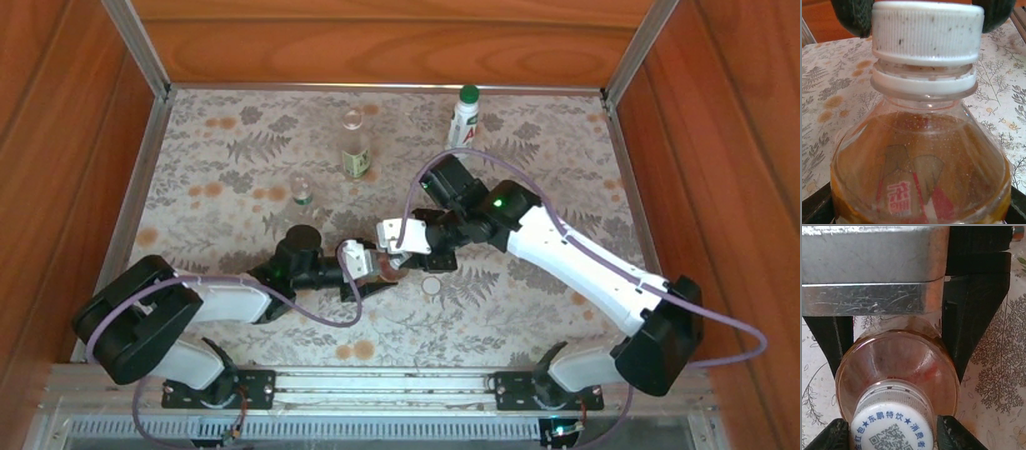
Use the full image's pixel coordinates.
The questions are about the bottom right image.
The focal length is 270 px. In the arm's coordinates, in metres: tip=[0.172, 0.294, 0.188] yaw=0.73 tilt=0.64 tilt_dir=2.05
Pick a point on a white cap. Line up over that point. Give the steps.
White cap: pixel (893, 436)
Spot straight below the gripper: (893, 429)
Error right in the picture ≈ -0.001 m
Error up in the picture ≈ -0.001 m
Picture right, in the arm's axes = (cos(yaw), sin(yaw)) = (cos(0.73), sin(0.73)) = (0.745, 0.667)
Picture up, in the arm's axes = (-sin(yaw), cos(yaw)) = (-0.667, 0.745)
Move = error right × picture right + error up × picture up = -0.001 × (0.745, 0.667) + (-0.001) × (-0.667, 0.745) = (0.000, -0.001) m
Target = tip + move = (0.172, 0.294) + (0.000, -0.001) = (0.172, 0.293) m
Distance to move = √(0.000² + (-0.001)²) = 0.001 m
Lined up before the move (within 0.02 m)? 0.001 < 0.02, so yes
